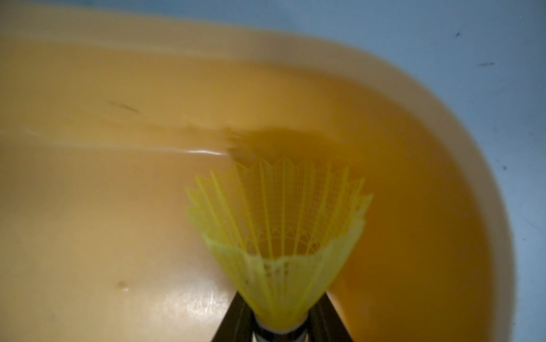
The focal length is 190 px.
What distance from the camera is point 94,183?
8.1 centimetres

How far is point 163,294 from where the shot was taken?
96 mm

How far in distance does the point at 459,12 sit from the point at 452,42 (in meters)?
0.015

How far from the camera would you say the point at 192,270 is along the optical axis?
97 mm

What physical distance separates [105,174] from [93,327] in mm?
69

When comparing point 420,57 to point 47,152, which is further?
point 420,57

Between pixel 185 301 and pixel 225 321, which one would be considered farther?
pixel 185 301

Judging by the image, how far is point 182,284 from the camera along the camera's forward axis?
0.097m

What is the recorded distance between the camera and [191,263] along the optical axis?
97mm

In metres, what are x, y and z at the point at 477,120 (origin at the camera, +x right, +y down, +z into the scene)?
(0.114, -0.029, 0.108)

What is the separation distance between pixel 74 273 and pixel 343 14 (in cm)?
17.3

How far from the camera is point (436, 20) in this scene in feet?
0.339

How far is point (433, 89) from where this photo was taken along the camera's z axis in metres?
0.105

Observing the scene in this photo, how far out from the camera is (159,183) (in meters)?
0.085

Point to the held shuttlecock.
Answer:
(277, 252)

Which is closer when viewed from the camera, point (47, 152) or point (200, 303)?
point (47, 152)

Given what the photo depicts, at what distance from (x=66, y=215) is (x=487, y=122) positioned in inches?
8.47

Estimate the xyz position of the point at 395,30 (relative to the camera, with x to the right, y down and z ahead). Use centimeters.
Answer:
(6.4, -7.3, 10.2)
